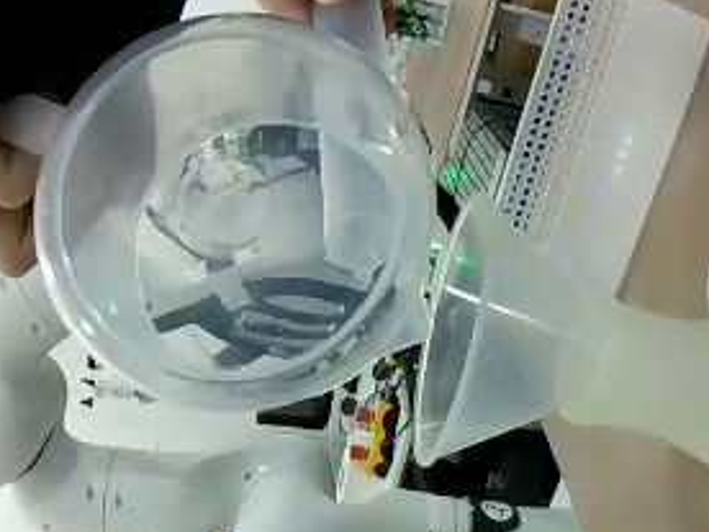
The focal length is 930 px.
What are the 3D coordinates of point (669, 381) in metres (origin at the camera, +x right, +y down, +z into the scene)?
(0.110, 0.039, 0.311)

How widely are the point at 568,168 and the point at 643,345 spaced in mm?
612

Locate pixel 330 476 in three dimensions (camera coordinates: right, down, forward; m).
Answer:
(-0.028, 0.232, 1.010)

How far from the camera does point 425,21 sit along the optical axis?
7.690 ft

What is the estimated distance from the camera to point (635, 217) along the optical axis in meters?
0.726

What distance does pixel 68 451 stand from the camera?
0.927 m

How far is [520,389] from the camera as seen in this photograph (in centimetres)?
30.0

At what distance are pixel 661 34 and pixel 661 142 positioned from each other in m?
0.088

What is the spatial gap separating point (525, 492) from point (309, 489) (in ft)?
5.211

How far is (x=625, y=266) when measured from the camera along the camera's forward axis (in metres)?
0.741

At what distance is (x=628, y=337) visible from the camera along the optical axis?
314 mm

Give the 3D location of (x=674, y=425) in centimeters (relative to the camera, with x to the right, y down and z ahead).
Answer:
(11.5, 5.6, 31.7)

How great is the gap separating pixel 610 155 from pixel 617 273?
0.103 m

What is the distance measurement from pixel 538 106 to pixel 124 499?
0.577 metres

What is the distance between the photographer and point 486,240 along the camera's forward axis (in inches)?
12.55

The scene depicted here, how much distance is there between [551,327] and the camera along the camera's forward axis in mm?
307

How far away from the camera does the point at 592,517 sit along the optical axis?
687mm
